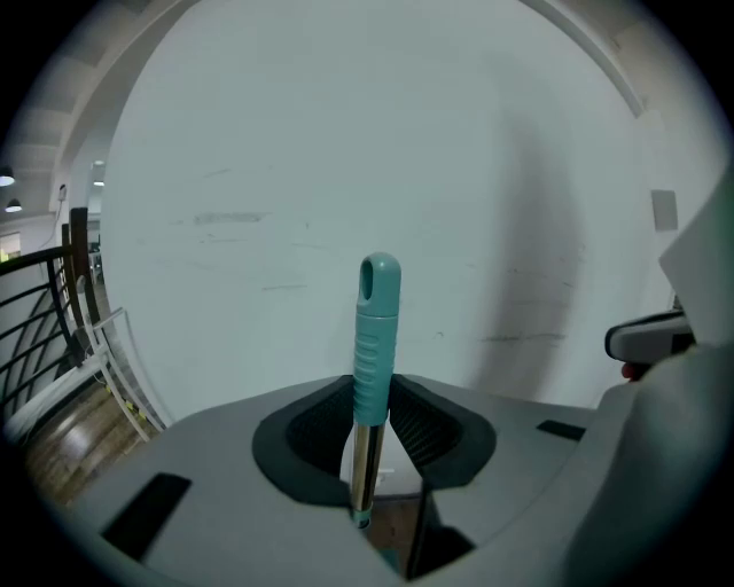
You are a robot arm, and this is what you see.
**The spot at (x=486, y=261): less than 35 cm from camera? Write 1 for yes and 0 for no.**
1

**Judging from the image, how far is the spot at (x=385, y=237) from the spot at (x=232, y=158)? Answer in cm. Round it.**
I'd say 25 cm.

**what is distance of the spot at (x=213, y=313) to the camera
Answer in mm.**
About 234 mm.

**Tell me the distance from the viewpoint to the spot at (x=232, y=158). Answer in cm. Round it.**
The depth is 17 cm.

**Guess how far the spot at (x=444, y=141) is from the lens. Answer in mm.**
Approximately 175 mm.

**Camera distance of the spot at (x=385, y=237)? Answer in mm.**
Maybe 210 mm.

